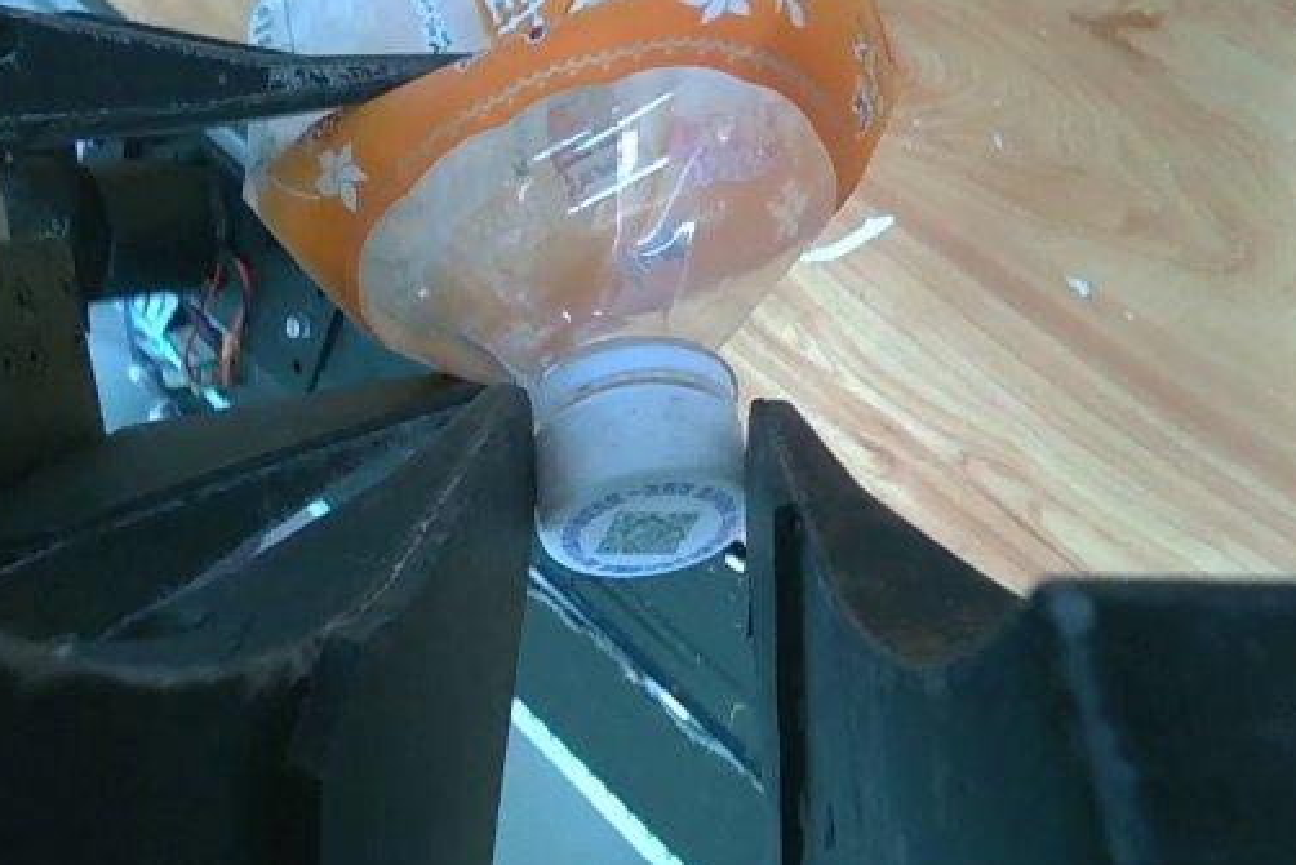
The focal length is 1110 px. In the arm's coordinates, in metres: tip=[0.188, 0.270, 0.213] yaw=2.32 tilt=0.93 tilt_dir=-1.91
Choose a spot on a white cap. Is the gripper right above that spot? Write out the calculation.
White cap: at (636, 404)
Going straight down, the gripper lands at: (639, 409)
Offset right in the image ≈ 0.005 m
Offset up in the image ≈ 0.002 m
Image right, in the arm's axes = (cos(yaw), sin(yaw)) = (cos(2.32), sin(2.32)) = (-0.681, 0.732)
Image up, in the arm's axes = (-sin(yaw), cos(yaw)) = (-0.732, -0.681)
Move = offset right × image right + offset up × image up = 0.005 × (-0.681, 0.732) + 0.002 × (-0.732, -0.681) = (-0.005, 0.002) m
Goal = tip + move = (0.188, 0.270) + (-0.005, 0.002) = (0.183, 0.272) m
Distance to move = √((-0.005)² + 0.002²) = 0.005 m
Lined up (within 0.02 m)? 0.005 < 0.02, so yes
